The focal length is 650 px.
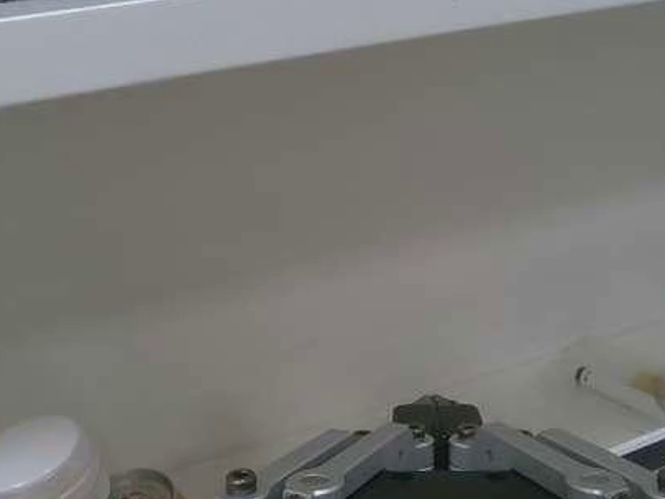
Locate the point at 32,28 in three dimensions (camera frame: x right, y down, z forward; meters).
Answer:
(-0.066, -0.049, 0.152)

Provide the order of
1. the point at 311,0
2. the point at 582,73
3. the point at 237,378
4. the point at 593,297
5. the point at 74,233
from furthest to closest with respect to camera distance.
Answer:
the point at 593,297, the point at 237,378, the point at 582,73, the point at 74,233, the point at 311,0

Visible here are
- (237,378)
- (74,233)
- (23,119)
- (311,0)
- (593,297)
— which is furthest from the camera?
(593,297)

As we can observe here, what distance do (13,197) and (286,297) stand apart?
0.595ft

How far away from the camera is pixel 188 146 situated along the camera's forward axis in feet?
1.35

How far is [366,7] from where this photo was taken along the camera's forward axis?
0.535ft

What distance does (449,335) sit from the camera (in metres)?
0.52

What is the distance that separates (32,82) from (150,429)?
1.250 ft

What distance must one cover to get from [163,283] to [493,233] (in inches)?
9.55

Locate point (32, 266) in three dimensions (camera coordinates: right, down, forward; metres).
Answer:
(-0.185, 0.011, 0.421)

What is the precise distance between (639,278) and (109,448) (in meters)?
0.45

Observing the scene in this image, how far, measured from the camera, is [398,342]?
51.0 centimetres

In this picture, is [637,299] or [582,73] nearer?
[582,73]

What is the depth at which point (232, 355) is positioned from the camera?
48.0cm

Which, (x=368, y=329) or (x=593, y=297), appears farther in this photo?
(x=593, y=297)

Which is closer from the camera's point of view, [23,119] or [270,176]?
[23,119]

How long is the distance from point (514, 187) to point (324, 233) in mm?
148

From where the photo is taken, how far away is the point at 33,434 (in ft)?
0.81

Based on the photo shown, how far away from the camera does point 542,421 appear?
48.7 centimetres

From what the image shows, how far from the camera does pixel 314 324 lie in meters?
0.48

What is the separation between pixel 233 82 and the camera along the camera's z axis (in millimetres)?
403

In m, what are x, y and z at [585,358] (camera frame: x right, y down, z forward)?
(0.219, 0.095, 0.539)

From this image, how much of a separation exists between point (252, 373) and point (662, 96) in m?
0.38
